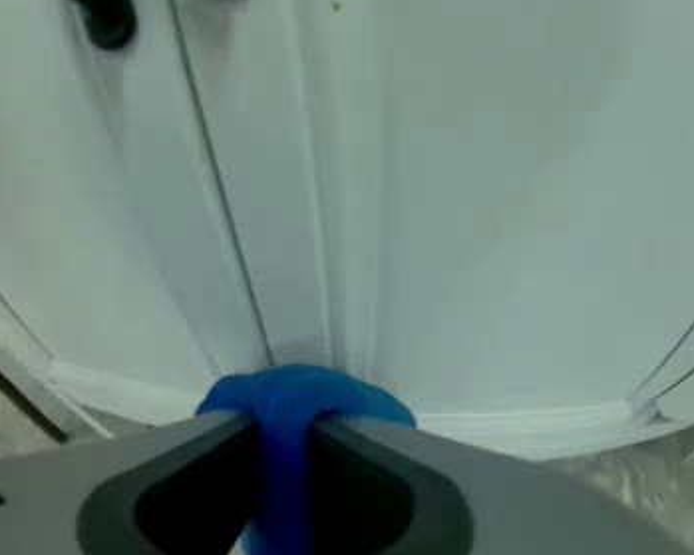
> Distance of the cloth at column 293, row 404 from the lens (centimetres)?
Roughly 10.2 cm from the viewpoint.
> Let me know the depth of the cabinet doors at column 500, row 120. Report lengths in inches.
About 3.0 in.
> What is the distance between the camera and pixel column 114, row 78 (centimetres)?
I'd estimate 6.4 cm.
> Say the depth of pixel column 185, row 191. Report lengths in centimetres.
Its depth is about 9.2 cm.
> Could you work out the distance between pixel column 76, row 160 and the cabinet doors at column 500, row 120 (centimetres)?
~14.7 cm
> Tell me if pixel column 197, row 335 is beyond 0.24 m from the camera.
no
